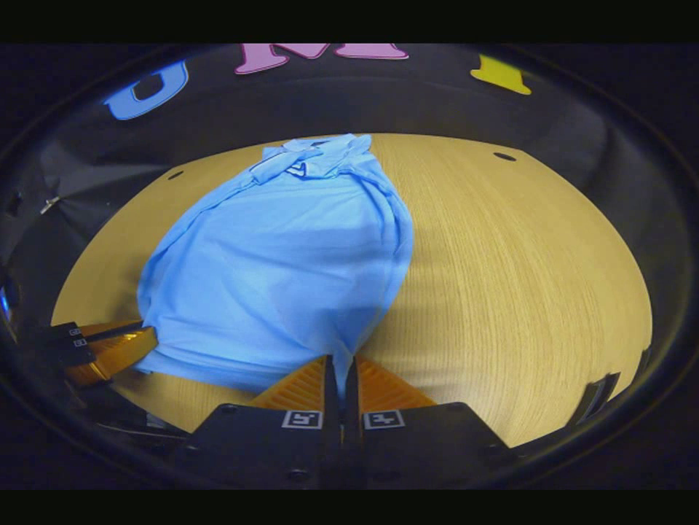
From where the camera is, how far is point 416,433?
0.057 metres

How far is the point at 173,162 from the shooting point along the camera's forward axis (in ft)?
2.088

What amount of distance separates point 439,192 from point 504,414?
0.978 feet

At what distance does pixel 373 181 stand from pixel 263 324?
0.818 ft

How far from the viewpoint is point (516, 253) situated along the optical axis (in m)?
0.214

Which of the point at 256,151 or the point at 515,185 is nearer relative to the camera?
the point at 515,185

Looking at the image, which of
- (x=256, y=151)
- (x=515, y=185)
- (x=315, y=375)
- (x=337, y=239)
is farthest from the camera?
(x=256, y=151)

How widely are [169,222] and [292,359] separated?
1.300ft

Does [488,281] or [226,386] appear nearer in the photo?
[226,386]

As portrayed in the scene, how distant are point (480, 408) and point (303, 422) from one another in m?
0.127

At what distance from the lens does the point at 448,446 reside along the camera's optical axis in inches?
1.87

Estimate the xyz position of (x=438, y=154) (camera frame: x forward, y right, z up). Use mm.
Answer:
(413, 180, 248)

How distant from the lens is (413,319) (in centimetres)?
17.4

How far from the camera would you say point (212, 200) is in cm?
35.3

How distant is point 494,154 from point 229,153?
2.452 feet

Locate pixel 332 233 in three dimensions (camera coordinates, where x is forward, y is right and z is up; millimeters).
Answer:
(253, -18, 35)

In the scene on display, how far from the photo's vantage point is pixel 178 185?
0.507 meters

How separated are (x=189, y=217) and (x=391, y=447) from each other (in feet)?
1.323

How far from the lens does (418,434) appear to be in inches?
2.21

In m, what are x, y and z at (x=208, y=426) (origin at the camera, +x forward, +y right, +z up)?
(0.051, -0.047, -0.062)

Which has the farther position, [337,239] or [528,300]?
[337,239]

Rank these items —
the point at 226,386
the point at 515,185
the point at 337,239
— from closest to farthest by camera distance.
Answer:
the point at 226,386 → the point at 337,239 → the point at 515,185

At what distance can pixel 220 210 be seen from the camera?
330mm
